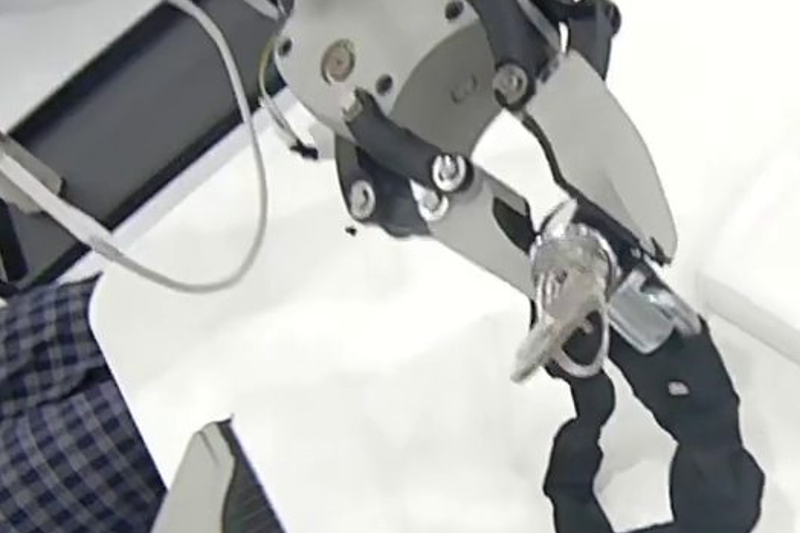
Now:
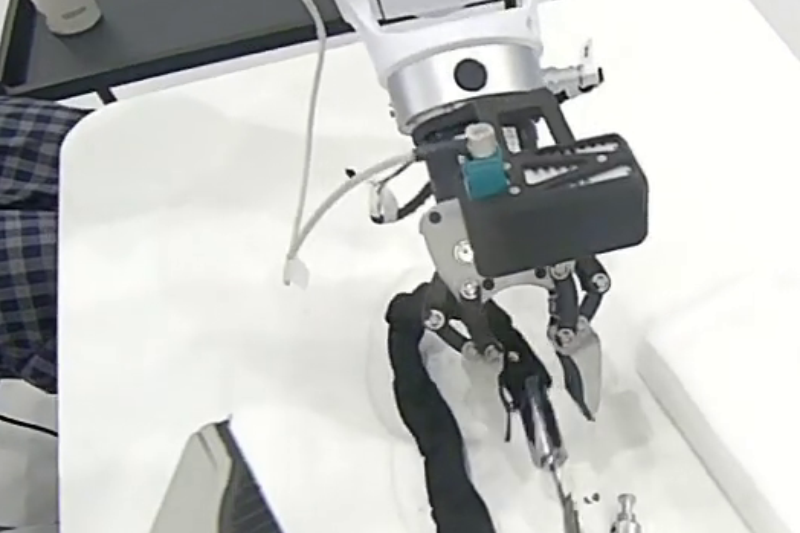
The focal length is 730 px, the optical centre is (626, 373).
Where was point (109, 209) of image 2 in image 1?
[161, 361]
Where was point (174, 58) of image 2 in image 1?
[148, 185]
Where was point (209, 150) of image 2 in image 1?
[217, 265]
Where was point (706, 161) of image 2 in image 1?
[676, 62]
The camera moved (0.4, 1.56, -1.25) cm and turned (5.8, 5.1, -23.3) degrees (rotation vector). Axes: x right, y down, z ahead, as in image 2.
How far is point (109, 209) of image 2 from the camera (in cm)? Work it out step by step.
Same point in image 1: (161, 361)
Lens distortion: too large to triangulate
Depth by eye ≈ 53.0 cm
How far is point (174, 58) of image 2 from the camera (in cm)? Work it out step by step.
Same point in image 1: (148, 185)
Lens distortion: small
Corrected for the turn = (148, 185) rotated by (-5.8, -5.1, 23.3) degrees = (174, 62)
Shift in y = 62 − 58 = 4 px, too small to triangulate
Depth by eye ≈ 94.7 cm
